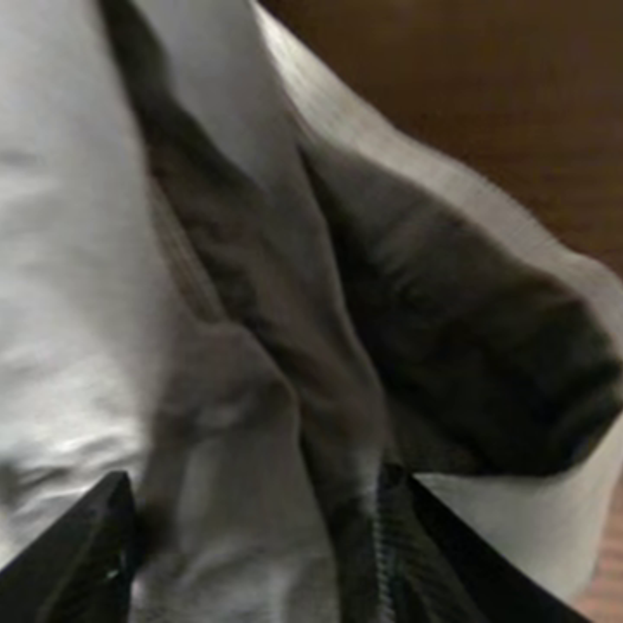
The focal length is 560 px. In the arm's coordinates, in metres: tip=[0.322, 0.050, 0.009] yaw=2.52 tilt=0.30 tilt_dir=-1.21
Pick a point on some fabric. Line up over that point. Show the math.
Fabric: at (92, 256)
Spot straight below the gripper: (261, 488)
Error right in the image ~ -0.035 m
Error up in the image ~ 0.040 m
Image right, in the arm's axes = (cos(yaw), sin(yaw)) = (cos(2.52), sin(2.52)) = (-0.813, 0.582)
Image up, in the arm's axes = (-sin(yaw), cos(yaw)) = (-0.582, -0.813)
Move = error right * image right + error up * image up = -0.035 * (-0.813, 0.582) + 0.040 * (-0.582, -0.813) = (0.005, -0.053) m
Target = tip + move = (0.322, 0.050) + (0.005, -0.053) = (0.327, -0.003) m
Distance to move = sqrt(0.005**2 + (-0.053)**2) = 0.053 m
Lined up before moving (within 0.02 m)? 0.053 >= 0.02, so no
